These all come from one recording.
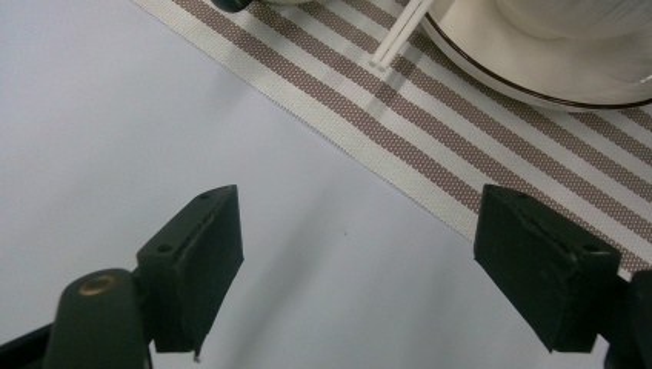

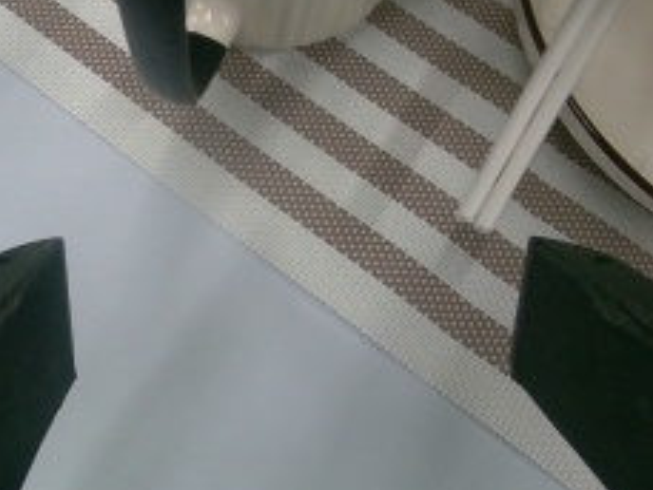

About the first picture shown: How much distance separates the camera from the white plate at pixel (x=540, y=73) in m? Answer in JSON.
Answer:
{"answer_m": 0.20}
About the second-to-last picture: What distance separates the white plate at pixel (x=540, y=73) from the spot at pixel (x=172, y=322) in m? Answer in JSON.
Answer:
{"answer_m": 0.23}
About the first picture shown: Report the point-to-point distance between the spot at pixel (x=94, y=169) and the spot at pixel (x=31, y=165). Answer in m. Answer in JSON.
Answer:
{"answer_m": 0.03}
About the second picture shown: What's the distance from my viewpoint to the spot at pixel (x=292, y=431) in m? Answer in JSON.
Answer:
{"answer_m": 0.17}
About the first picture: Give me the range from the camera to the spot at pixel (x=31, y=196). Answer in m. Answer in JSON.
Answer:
{"answer_m": 0.15}
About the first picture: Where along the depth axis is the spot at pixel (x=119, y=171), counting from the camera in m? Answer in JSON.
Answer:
{"answer_m": 0.16}
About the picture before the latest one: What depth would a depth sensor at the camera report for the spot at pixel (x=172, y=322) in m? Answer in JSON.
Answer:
{"answer_m": 0.06}
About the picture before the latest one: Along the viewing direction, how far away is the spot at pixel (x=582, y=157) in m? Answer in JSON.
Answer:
{"answer_m": 0.19}
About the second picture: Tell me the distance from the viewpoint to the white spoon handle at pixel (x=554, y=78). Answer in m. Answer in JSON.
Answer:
{"answer_m": 0.16}
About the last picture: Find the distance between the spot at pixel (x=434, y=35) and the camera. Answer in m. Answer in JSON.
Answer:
{"answer_m": 0.20}
